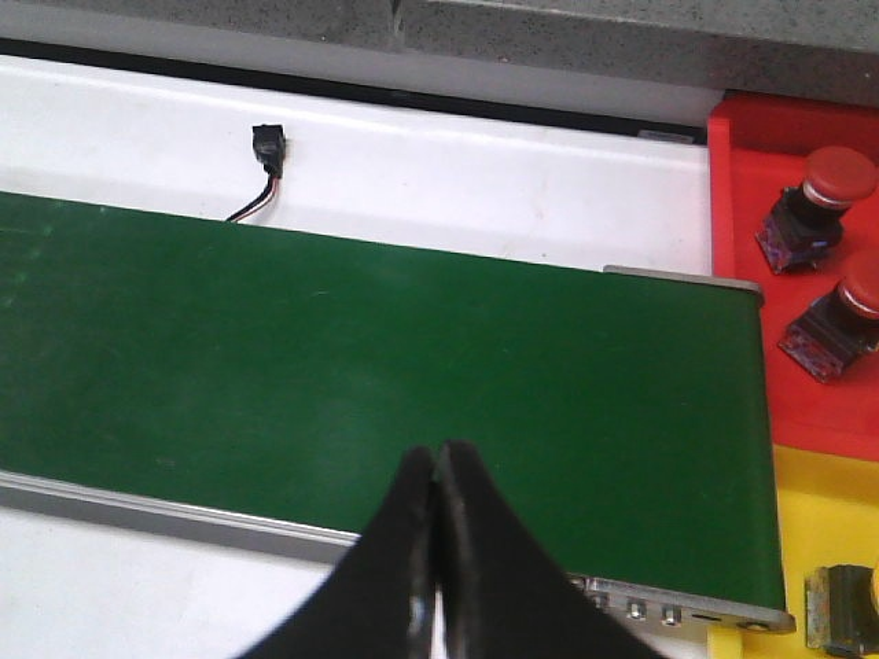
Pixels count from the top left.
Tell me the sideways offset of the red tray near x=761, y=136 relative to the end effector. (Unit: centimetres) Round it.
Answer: Right by 21 centimetres
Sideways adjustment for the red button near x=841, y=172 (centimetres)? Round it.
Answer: Right by 21 centimetres
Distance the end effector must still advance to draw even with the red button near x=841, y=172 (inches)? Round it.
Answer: About 11 inches
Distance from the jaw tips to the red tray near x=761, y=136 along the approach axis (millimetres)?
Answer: About 377 millimetres
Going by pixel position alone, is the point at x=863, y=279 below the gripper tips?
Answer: No
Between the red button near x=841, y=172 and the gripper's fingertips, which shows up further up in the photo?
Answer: The red button near x=841, y=172
